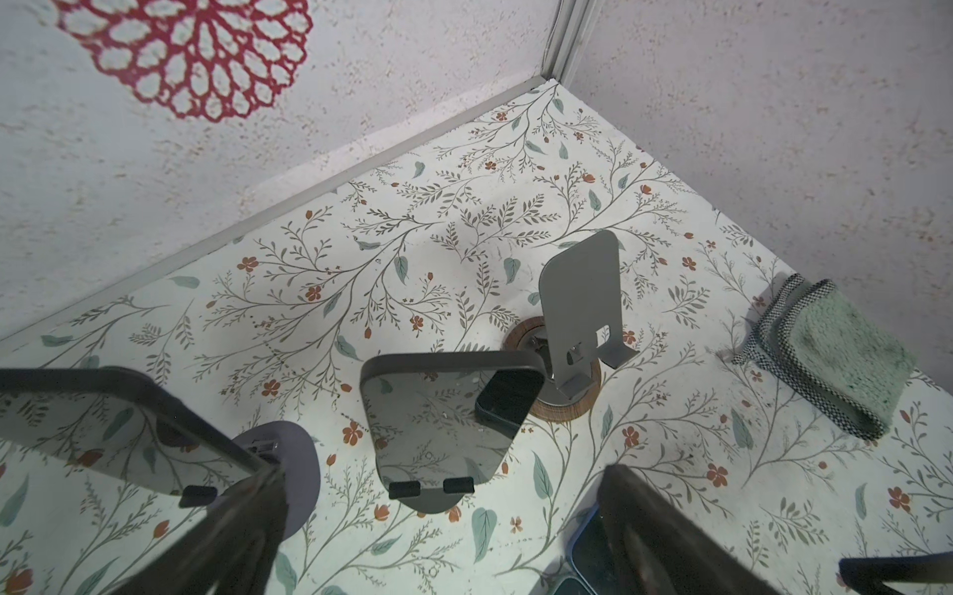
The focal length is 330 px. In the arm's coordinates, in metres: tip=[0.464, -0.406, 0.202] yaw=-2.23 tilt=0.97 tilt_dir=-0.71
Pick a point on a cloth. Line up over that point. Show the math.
Cloth: at (812, 339)
Where the gripper would land: (439, 485)
Offset right in the picture: about 0.359 m
Offset up in the picture: about 0.114 m
Picture right, in the arm's axes = (cos(yaw), sin(yaw)) = (cos(-2.23), sin(-2.23)) = (-0.612, -0.790)
Picture up, in the arm's axes = (-sin(yaw), cos(yaw)) = (0.790, -0.612)
Move = offset right * picture right + offset up * picture up = 0.359 * (-0.612, -0.790) + 0.114 * (0.790, -0.612) = (-0.130, -0.353) m
Goal = tip + move = (0.464, -0.406) + (-0.130, -0.353) = (0.334, -0.759) m
Distance to move = sqrt((-0.130)^2 + (-0.353)^2) = 0.376 m
Already lined up (within 0.02 m)? 0.376 >= 0.02, so no
